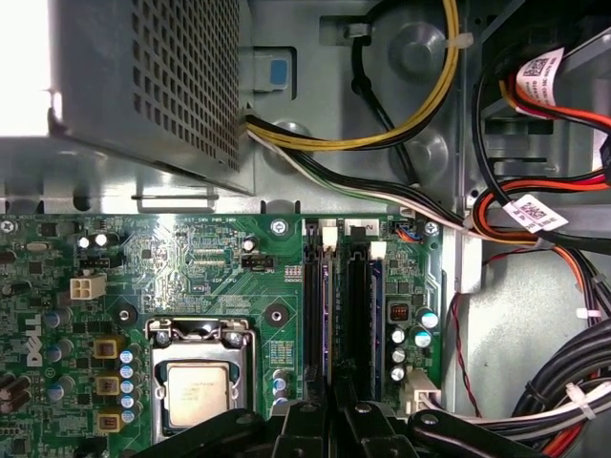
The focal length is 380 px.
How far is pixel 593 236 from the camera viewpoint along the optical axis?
0.11 meters

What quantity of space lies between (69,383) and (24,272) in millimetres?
59

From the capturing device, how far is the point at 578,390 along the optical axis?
13.1 cm

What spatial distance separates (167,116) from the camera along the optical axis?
74mm

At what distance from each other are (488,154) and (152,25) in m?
0.17

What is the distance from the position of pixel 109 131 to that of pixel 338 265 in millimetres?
129

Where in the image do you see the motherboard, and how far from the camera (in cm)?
(192, 259), 18.4 cm

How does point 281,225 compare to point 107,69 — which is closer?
point 107,69

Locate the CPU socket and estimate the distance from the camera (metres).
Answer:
[196,383], 0.181 metres

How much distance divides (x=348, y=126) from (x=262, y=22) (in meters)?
0.07

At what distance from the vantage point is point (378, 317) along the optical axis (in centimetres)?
16.1

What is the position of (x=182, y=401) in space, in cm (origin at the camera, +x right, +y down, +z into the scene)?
(-5.8, 8.1, 18.1)

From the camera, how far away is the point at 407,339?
0.18 metres

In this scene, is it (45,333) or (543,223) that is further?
(45,333)

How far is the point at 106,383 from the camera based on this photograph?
0.593ft

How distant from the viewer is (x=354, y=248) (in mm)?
166

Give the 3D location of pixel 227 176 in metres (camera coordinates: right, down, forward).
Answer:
(-0.026, -0.020, 0.131)

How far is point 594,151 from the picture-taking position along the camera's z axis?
0.607 feet

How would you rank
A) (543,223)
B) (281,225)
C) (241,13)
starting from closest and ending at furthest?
(543,223) → (241,13) → (281,225)
